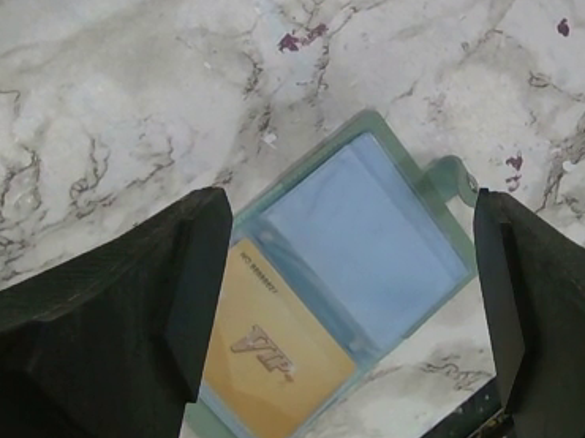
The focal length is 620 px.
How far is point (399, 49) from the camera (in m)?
0.31
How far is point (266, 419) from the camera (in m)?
0.28
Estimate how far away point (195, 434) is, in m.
0.29
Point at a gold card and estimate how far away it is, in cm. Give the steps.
Pixel: (272, 364)
Opposite edges: (209, 386), (304, 306)
Span in pixels = √((304 - 209)² + (386 - 306)²) = 124 px
Physical span ≈ 5.5 cm
Distance = focal length · physical span / span in pixels = 620 · 5.5 / 124 = 27.5 cm
